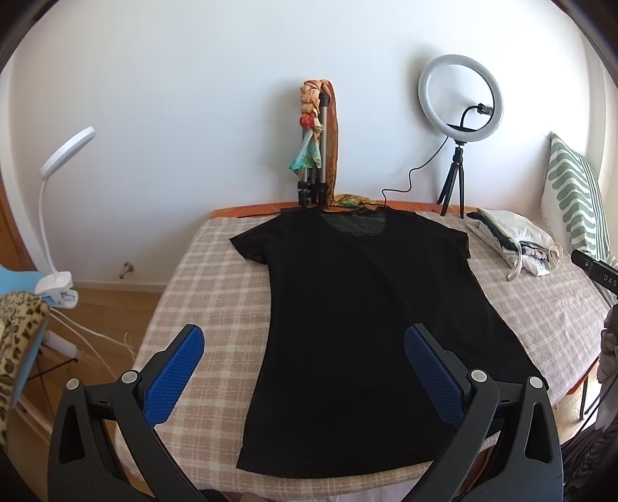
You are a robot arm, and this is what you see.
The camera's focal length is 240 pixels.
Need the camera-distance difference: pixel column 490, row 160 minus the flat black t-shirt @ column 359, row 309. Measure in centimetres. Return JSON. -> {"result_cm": 23.7}
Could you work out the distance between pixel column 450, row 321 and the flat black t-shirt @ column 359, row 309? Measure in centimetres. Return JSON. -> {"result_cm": 14.3}
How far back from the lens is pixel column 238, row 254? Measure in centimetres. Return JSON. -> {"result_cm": 46.7}
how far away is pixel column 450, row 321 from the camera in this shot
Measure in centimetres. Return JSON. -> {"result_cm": 29.8}
